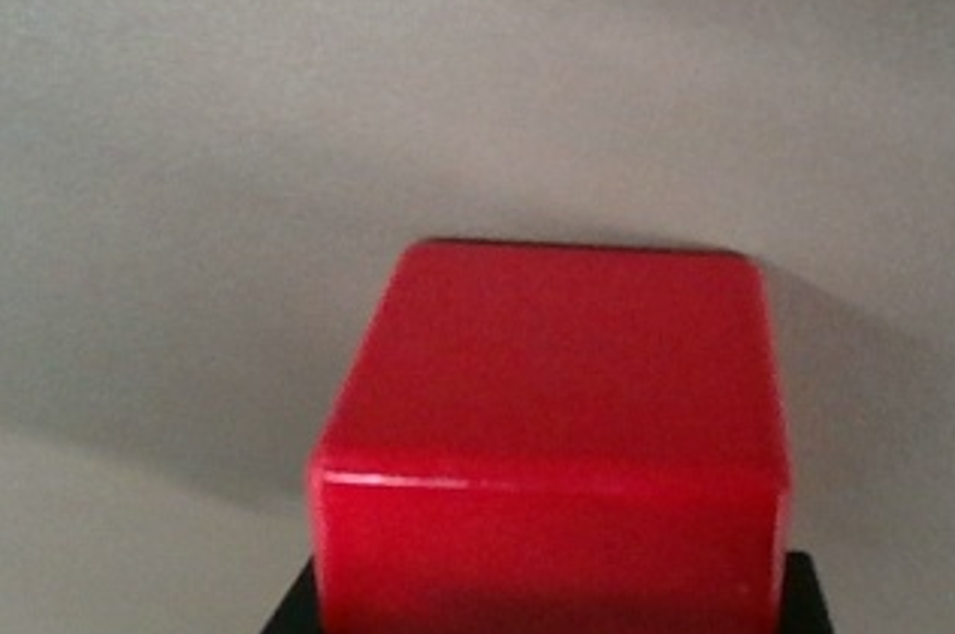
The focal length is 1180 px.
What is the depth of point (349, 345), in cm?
17.4
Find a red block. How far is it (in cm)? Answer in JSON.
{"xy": [551, 475], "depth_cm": 12.3}
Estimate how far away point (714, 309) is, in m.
0.151
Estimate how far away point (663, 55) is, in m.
0.152
